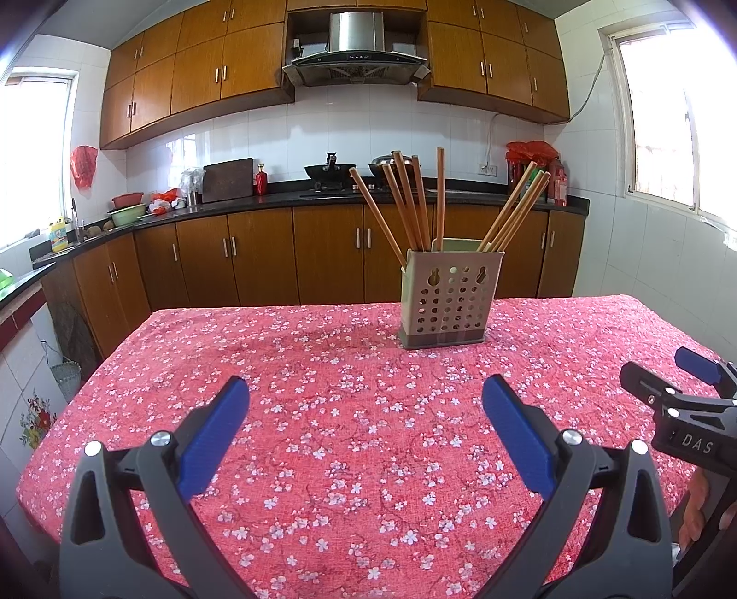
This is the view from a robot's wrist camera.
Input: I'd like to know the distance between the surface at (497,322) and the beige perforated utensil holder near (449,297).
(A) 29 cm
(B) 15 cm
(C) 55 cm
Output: B
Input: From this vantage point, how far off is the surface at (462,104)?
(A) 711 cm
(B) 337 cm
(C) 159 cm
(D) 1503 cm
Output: C
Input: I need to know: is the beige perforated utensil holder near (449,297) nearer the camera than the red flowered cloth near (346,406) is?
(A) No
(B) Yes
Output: A
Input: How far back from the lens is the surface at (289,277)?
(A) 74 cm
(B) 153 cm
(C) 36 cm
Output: B
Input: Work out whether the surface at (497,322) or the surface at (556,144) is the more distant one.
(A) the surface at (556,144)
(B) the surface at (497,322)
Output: A
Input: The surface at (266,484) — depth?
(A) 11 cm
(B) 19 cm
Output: B
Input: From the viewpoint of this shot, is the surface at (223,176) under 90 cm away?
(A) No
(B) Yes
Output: A
